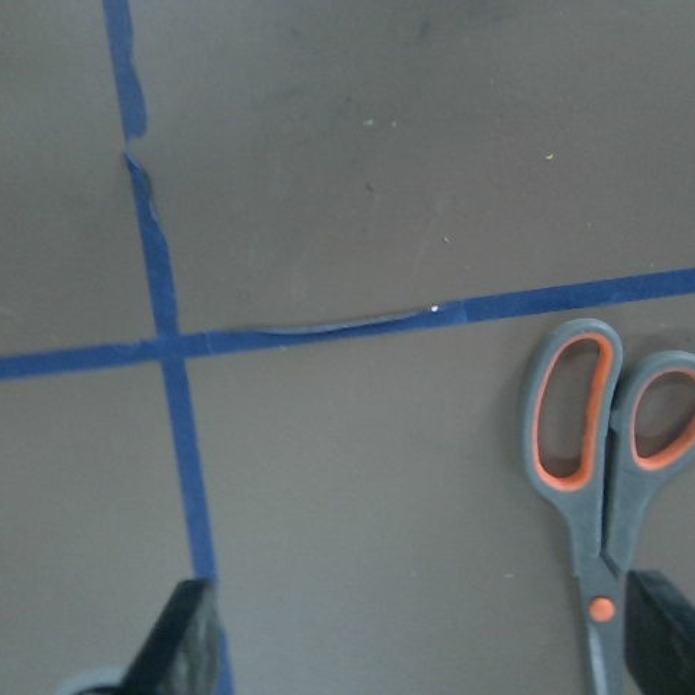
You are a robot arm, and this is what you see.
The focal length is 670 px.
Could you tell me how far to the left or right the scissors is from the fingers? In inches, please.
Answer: About 3.4 inches to the right, I think.
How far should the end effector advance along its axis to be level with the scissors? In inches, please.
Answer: Still 4.7 inches.
